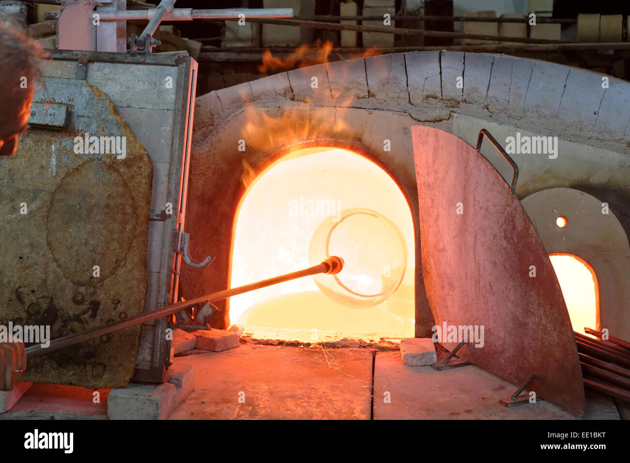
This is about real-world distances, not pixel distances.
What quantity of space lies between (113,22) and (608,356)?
4.45 meters

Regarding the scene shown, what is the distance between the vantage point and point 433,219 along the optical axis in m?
4.74

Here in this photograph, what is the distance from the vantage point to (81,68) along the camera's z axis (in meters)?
3.83

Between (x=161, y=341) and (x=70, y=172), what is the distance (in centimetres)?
126

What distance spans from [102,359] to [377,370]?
207cm

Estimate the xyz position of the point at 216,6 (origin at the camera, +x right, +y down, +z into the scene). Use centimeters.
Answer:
(-146, -336, 845)

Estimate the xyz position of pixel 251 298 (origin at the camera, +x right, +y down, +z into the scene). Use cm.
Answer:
(-79, 83, 707)

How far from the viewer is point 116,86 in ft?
12.6

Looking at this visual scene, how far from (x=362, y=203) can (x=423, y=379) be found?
3.24 meters

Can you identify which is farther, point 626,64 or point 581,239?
point 626,64

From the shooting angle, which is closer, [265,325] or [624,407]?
[624,407]

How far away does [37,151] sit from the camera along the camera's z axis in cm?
374

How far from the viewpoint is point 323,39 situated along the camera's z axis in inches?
303

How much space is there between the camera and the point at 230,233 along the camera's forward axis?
5250 millimetres

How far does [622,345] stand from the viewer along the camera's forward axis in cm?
434

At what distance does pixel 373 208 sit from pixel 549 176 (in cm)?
263

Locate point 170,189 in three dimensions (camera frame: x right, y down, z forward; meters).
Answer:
(-0.97, -0.29, 3.84)

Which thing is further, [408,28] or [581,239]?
[408,28]

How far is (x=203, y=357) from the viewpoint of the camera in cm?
472

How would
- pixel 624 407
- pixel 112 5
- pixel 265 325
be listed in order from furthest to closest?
1. pixel 265 325
2. pixel 112 5
3. pixel 624 407

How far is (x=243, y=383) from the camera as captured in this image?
415 centimetres

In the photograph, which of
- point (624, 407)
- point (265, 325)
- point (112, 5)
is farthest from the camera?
point (265, 325)

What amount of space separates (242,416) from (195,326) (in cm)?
89
